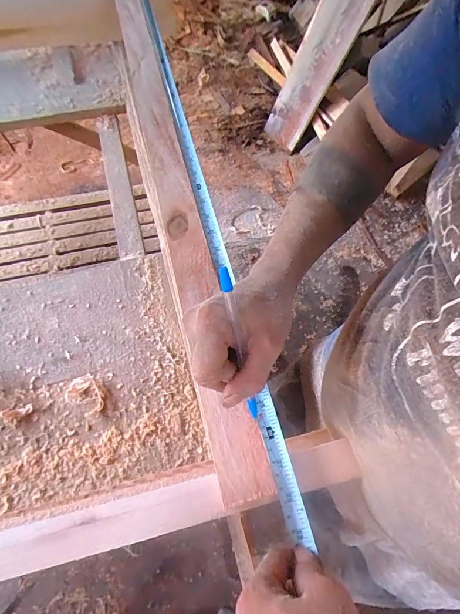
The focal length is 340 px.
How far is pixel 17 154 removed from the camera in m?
1.796

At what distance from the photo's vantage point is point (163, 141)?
18.26 inches

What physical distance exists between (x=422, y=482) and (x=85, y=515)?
252 mm

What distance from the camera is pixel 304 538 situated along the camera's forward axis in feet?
0.843

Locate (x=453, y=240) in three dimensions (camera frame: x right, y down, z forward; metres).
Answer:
(0.131, -0.039, 0.197)

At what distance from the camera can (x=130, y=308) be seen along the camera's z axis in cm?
50.5

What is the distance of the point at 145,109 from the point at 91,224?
2.042 feet

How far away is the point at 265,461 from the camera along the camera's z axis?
27.8 centimetres

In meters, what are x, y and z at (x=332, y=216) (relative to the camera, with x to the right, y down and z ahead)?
(0.101, -0.088, 0.329)

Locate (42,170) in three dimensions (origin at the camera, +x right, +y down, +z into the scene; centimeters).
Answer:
(-97.9, -71.2, 175.7)

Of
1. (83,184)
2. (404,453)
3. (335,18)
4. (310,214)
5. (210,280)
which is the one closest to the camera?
(404,453)

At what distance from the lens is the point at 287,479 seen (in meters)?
0.275

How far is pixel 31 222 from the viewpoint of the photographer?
1.021 m

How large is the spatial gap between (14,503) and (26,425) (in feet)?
0.288

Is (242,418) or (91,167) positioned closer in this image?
(242,418)

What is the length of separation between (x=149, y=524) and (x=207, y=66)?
2513 mm

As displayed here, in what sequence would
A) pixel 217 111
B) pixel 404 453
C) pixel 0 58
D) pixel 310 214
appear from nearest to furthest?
pixel 404 453 < pixel 310 214 < pixel 0 58 < pixel 217 111

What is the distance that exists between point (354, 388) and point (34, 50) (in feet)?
3.278

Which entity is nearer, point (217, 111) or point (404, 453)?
point (404, 453)

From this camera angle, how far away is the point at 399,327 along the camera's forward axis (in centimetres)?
24.6

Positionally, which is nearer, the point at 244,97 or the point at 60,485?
the point at 60,485

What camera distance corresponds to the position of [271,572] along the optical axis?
22.0 cm

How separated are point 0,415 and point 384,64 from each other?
1.875ft
